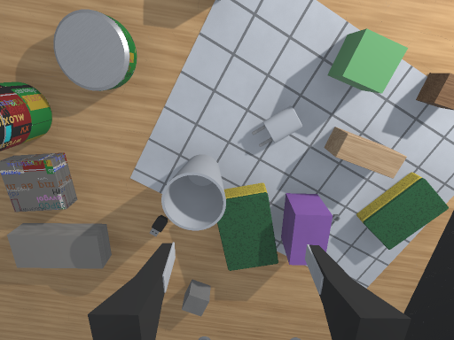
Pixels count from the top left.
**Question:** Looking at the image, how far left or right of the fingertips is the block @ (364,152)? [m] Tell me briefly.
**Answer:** Looks like 0.158 m right.

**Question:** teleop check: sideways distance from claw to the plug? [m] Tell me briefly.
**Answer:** 0.059 m right to line up with the plug.

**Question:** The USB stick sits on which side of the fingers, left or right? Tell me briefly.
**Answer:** Left, that's it.

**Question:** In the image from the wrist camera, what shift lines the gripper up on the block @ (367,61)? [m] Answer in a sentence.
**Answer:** The move is 0.141 m right and 0.114 m up.

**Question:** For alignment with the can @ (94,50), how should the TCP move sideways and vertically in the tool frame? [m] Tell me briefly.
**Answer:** 0.156 m left and 0.126 m up.

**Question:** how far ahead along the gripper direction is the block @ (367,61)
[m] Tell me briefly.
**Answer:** The block @ (367,61): 0.170 m.

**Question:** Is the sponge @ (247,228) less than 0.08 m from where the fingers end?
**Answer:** No.

